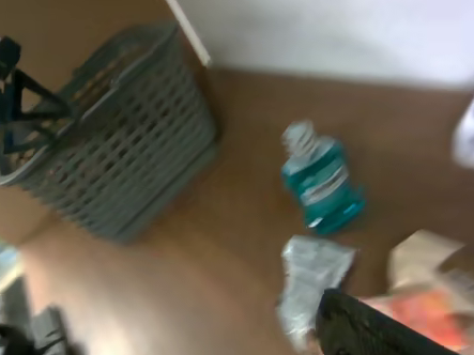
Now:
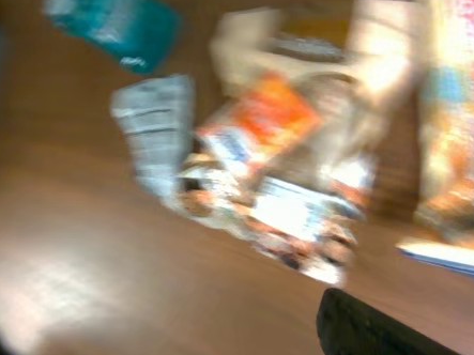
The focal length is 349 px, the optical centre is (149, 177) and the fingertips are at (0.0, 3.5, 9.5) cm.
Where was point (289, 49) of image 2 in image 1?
[464, 284]
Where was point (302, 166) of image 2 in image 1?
out of view
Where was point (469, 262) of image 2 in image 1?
out of view
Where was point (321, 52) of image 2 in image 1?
out of view
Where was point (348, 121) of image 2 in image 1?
out of view
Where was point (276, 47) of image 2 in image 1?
[453, 277]
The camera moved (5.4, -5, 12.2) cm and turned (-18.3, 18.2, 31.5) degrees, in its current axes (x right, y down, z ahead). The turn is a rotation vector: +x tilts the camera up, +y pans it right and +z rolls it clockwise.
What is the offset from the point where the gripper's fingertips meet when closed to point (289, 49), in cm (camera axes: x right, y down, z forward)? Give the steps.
In image 1: (464, 284)
Lens distortion: small
Corrected for the turn = (464, 284) rotated by (18.3, -18.2, -31.5) degrees = (292, 43)
Parallax in y = 43 - 49 = -6 px, too small to triangulate
Depth ≈ 28.3 cm
Right of the camera = (x - centre x) * depth / focal length = (289 - 149) * 28.3 / 349 = 11.4 cm
Down from the camera = (y - centre y) * depth / focal length = (49 - 177) * 28.3 / 349 = -10.4 cm
Offset = (right, down, depth) - fingertips = (11.4, -10.4, 28.3) - (0.0, 3.5, 9.5) = (11.4, -13.9, 18.8) cm
If I closed now, would that point be between the fingertips? no
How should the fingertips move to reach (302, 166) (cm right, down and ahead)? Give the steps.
In image 1: out of view, so can't triangulate
Depth ≈ 27.8 cm
Right of the camera = (x - centre x) * depth / focal length = (302 - 149) * 27.8 / 349 = 12.2 cm
Down from the camera = (y - centre y) * depth / focal length = (166 - 177) * 27.8 / 349 = -0.9 cm
Offset = (right, down, depth) - fingertips = (12.2, -0.9, 27.8) - (0.0, 3.5, 9.5) = (12.2, -4.4, 18.3) cm
If I closed now, would that point be between the fingertips? no
